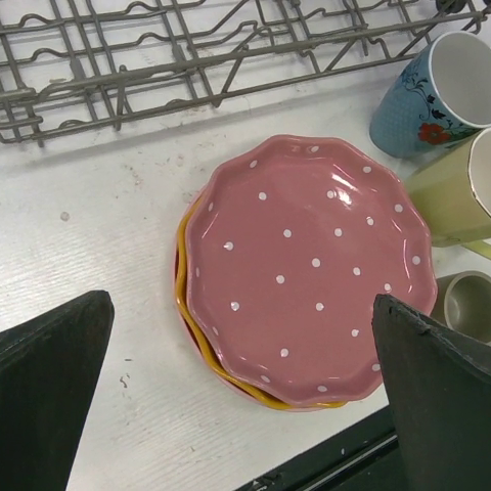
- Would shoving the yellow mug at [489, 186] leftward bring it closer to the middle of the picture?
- Yes
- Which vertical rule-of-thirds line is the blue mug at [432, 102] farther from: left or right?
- Left
